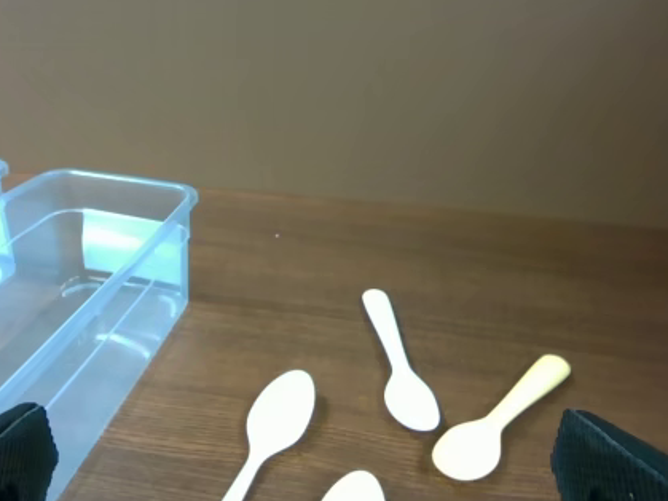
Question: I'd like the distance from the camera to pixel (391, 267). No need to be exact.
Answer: 51 centimeters

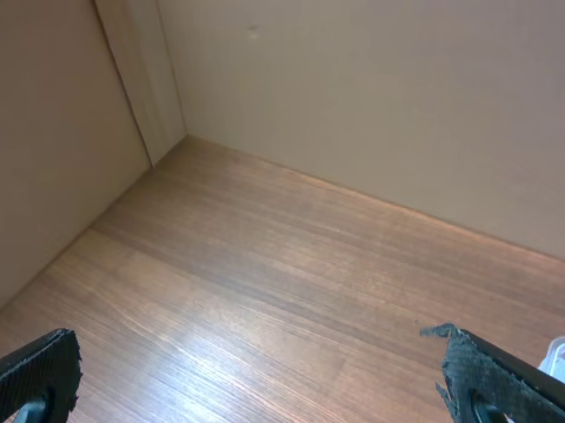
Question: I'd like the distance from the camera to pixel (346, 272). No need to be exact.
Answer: 57 centimeters

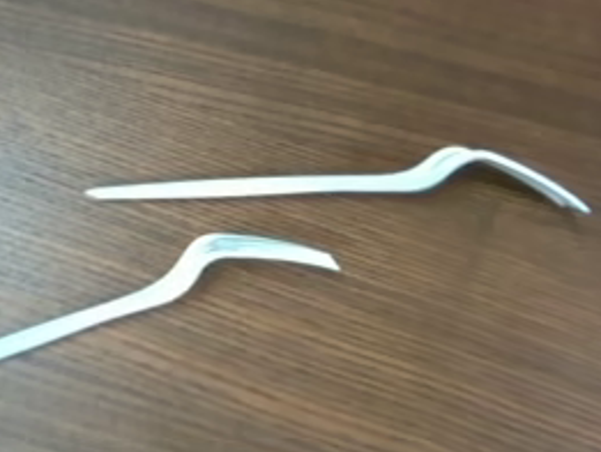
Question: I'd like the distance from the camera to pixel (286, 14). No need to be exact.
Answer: 28 centimeters

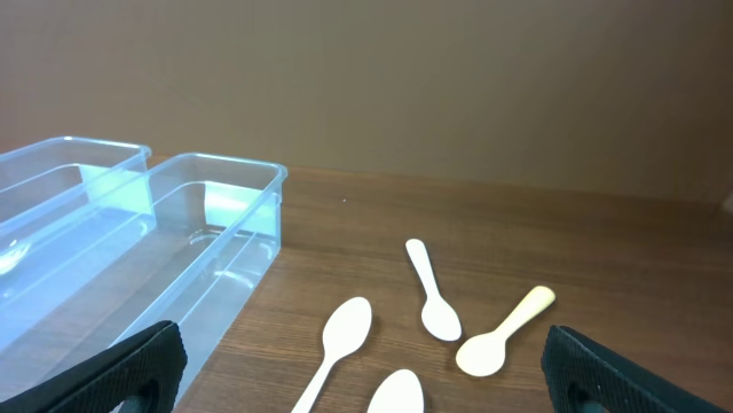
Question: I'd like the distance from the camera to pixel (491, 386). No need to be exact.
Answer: 29 centimeters

